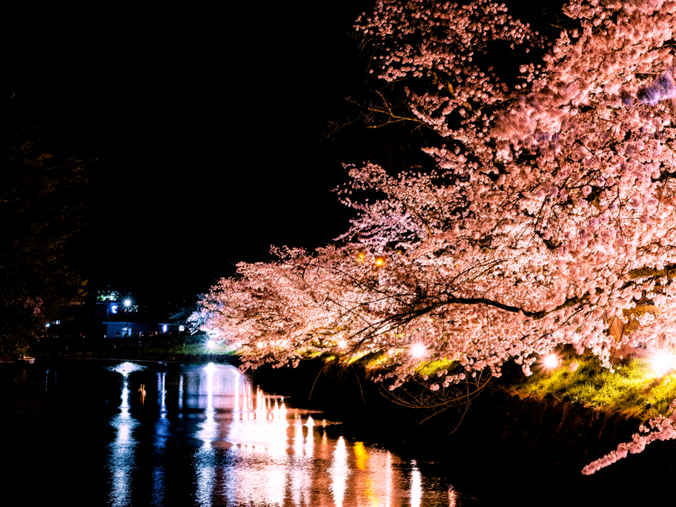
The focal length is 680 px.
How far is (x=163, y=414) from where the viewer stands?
1815 centimetres

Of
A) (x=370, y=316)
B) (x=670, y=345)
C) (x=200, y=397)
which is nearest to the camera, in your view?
(x=670, y=345)

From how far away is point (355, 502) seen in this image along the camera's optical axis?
8.77 meters

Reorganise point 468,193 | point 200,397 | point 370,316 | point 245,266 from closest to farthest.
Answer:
point 468,193, point 370,316, point 200,397, point 245,266

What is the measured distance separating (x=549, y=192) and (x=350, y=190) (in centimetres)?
1504

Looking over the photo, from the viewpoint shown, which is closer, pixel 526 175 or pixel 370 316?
pixel 526 175

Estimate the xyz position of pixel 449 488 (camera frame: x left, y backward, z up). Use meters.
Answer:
(-1.62, -9.83, -3.40)

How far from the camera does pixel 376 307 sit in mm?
15554

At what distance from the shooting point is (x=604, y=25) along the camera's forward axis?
9.61m

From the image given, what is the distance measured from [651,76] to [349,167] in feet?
44.1

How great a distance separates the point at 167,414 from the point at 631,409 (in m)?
12.6

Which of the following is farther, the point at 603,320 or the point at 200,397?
the point at 200,397

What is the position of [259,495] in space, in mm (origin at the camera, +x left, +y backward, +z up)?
(1047, -9040, -3241)

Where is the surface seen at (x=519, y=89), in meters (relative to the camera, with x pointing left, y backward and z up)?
(-3.13, -11.70, 2.83)

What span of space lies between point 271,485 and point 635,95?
22.7 ft

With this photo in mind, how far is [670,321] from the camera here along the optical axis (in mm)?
8668

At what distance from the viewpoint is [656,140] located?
24.5 feet

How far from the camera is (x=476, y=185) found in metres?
11.6

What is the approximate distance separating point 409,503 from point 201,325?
160ft

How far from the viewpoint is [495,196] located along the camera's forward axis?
1029cm

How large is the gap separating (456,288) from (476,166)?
3.36 m

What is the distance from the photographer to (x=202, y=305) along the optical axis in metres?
66.1
